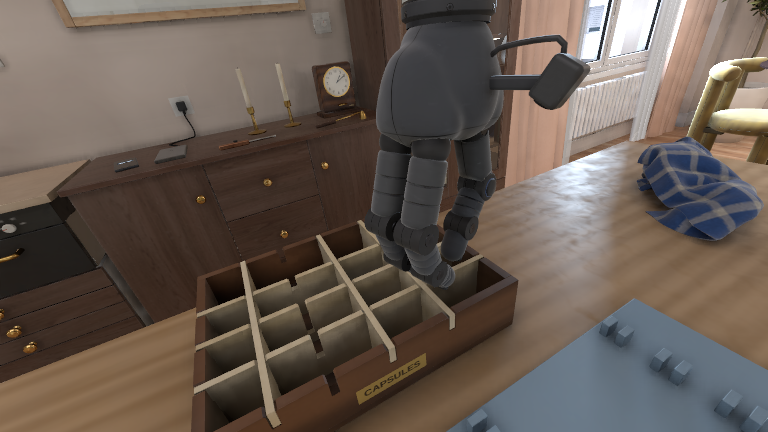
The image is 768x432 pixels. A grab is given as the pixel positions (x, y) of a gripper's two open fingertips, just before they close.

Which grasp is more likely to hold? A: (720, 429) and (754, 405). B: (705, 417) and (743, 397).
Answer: B

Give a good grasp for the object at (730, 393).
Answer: [[701, 427], [748, 388]]

